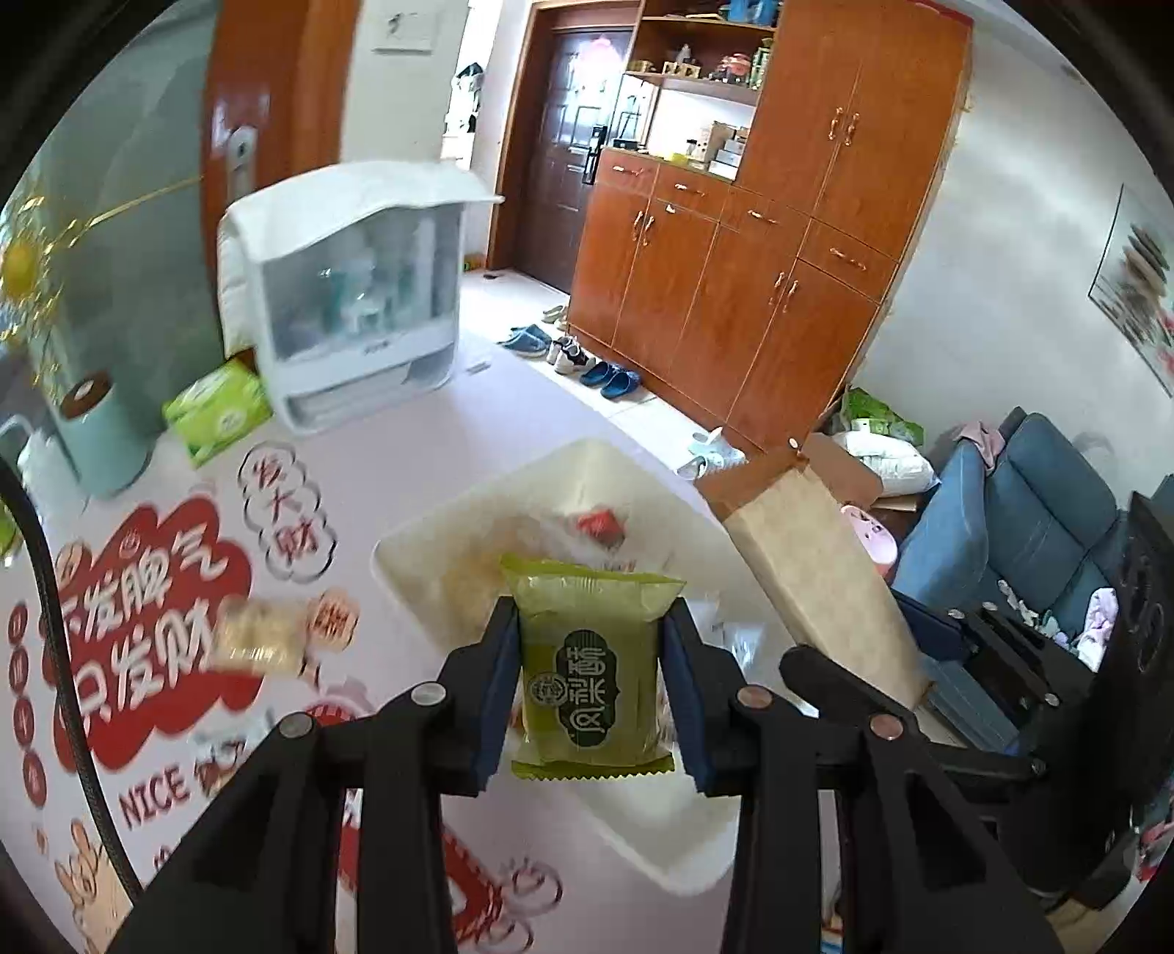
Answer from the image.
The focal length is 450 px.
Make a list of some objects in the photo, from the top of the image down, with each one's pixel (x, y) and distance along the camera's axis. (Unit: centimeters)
1. brown wooden cabinet: [615, 221], 168.6 cm
2. brown wooden cabinet: [675, 242], 155.6 cm
3. brown wooden cabinet: [746, 274], 142.7 cm
4. brown wooden cabinet: [817, 329], 133.7 cm
5. blue slipper: [524, 343], 202.8 cm
6. blue slipper: [599, 376], 195.6 cm
7. blue slipper: [624, 382], 194.7 cm
8. white plastic tray: [684, 840], 24.8 cm

